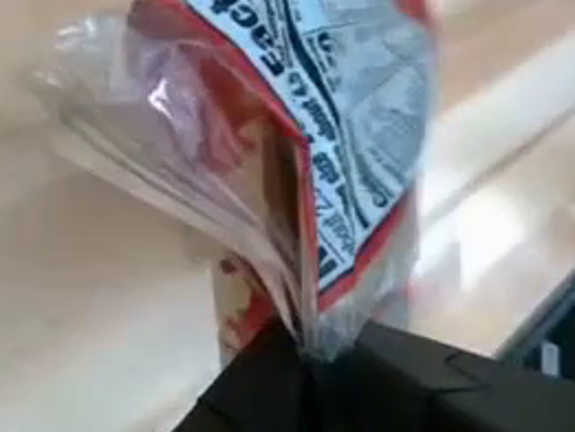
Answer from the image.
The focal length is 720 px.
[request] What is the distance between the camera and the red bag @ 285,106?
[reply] 9.8 centimetres.
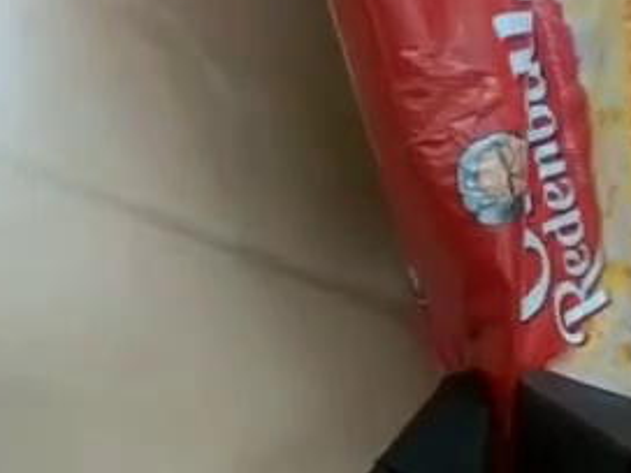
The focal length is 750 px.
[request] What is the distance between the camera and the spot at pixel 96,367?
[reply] 11.6 centimetres.
